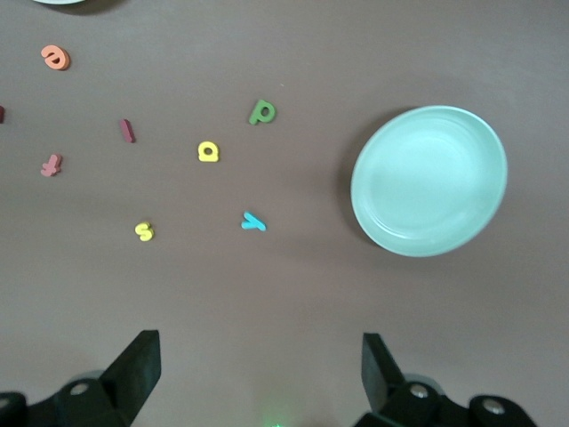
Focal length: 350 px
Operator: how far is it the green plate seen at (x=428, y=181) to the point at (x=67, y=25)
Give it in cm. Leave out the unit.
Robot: 48.0
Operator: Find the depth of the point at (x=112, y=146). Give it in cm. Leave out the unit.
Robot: 44.1
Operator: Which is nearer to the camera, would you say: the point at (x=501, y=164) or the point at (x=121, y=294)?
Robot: point at (x=501, y=164)
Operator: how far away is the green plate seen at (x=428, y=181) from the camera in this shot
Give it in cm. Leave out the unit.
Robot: 45.8
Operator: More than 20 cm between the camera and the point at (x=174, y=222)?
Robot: yes
